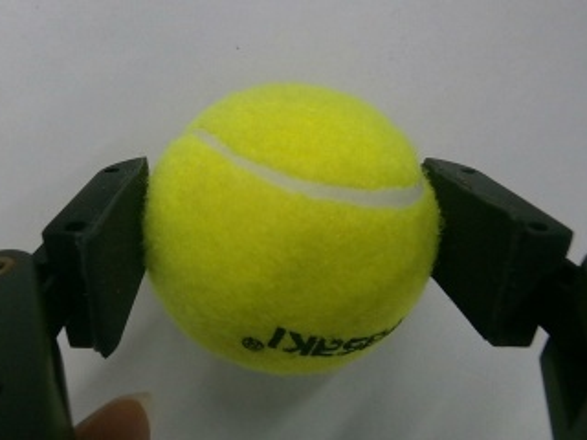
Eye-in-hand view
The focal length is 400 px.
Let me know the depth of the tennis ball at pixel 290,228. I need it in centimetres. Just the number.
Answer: 7.6
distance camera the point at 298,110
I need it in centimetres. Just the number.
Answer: 8.8
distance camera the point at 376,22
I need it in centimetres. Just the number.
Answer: 15.3
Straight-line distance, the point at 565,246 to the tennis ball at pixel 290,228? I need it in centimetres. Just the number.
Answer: 5.2
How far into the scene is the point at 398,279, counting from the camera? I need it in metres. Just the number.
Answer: 0.085
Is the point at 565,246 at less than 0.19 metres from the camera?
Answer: Yes.
